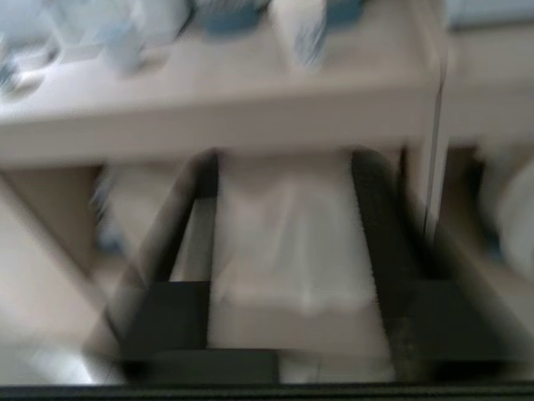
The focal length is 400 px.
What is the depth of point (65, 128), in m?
0.674
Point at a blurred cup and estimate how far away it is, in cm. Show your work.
Position in the image: (301, 24)
Edges: (272, 24), (326, 26)
Size in the image = √((326 − 272)² + (26 − 24)²) = 54 px
Physical size ≈ 7.3 cm
Distance = focal length × physical size ÷ size in the image = 400 × 7.3 ÷ 54 = 54.1 cm
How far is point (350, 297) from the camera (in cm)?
85.7
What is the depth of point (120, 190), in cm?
99.2
